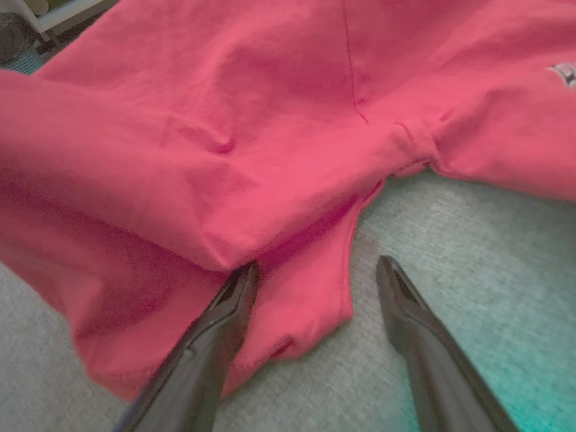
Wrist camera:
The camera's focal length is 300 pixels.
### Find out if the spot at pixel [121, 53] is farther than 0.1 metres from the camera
yes

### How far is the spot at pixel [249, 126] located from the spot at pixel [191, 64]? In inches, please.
around 1.6 inches

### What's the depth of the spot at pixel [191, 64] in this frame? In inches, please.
around 5.8 inches

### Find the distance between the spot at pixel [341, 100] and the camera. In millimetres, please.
around 145 millimetres

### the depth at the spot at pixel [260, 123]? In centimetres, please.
around 14.3 centimetres

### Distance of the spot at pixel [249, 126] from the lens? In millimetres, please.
around 142 millimetres

